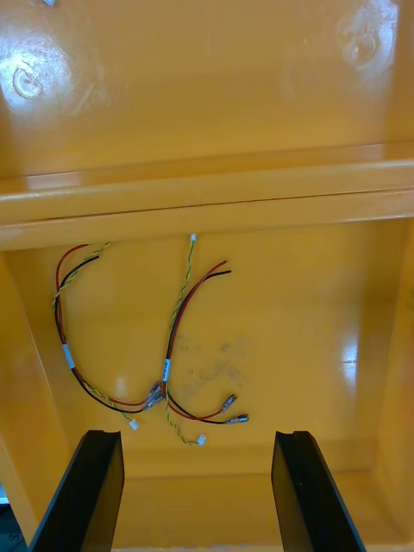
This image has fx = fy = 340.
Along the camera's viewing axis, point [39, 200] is eighteen centimetres out.
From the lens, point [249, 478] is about thirty-four centimetres away.
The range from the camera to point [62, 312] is twenty-seven centimetres.
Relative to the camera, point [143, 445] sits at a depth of thirty-three centimetres.
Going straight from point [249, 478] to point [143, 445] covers eleven centimetres.
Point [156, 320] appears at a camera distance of twenty-seven centimetres.
